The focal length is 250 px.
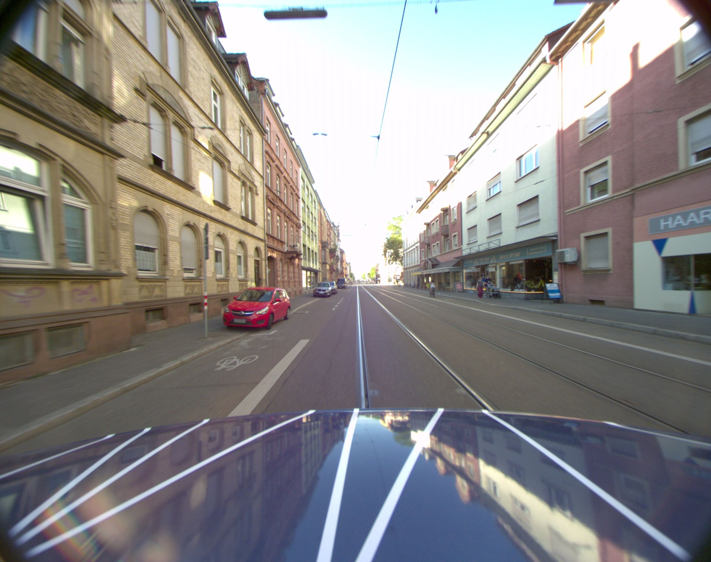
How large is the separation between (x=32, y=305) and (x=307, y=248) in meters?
29.0

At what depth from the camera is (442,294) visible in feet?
88.2

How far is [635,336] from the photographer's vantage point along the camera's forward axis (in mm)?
7398

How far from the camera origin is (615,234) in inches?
430

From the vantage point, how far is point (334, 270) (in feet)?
202

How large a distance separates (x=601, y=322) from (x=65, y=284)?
49.4 feet

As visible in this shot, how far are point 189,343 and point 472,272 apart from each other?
2393 centimetres

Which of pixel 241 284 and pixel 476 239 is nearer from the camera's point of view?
pixel 241 284

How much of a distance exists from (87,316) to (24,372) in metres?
1.27

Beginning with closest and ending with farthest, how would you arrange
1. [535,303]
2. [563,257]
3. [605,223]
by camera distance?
1. [605,223]
2. [563,257]
3. [535,303]

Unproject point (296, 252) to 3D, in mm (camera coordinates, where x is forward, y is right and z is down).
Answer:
(22815, -5564, -2902)

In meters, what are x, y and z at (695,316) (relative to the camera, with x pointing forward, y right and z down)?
(8.36, 11.33, 1.11)

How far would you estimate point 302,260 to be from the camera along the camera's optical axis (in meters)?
30.0

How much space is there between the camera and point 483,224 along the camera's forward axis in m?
22.2

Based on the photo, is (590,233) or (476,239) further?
(476,239)

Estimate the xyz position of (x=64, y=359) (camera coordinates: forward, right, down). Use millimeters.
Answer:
(4752, -5566, 1445)

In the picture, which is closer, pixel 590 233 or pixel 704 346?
pixel 704 346

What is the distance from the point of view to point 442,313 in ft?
40.2

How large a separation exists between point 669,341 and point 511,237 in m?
12.8

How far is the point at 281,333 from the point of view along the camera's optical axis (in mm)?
8706

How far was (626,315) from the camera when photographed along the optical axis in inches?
394

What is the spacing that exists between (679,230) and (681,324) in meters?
3.32

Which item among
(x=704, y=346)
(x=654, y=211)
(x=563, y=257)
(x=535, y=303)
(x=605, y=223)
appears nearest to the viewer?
(x=704, y=346)
